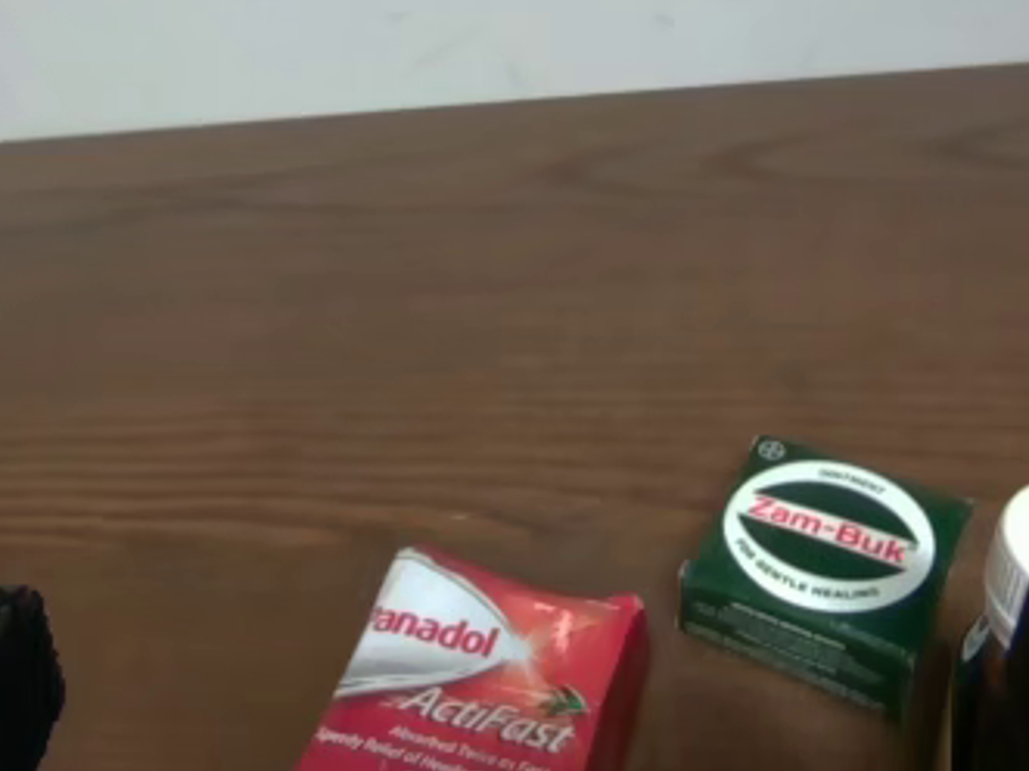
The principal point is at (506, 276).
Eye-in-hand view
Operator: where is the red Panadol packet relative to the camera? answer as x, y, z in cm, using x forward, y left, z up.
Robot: (22.9, 0.6, -10.2)
